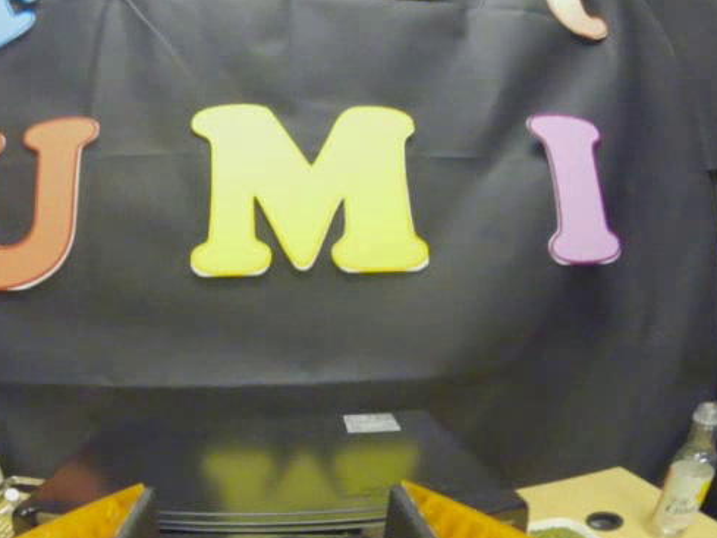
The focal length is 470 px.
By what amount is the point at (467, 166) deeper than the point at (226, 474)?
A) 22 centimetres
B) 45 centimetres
B

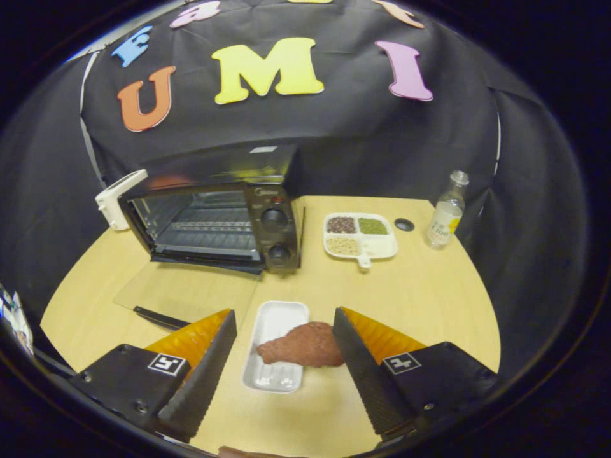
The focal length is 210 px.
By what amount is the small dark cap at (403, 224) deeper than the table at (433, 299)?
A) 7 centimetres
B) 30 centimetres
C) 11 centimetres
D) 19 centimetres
D

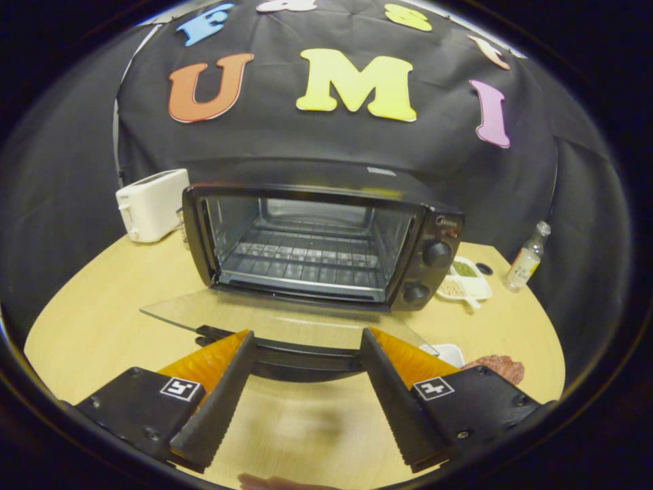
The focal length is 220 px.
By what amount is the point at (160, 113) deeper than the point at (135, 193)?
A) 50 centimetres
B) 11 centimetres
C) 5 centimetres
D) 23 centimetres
B

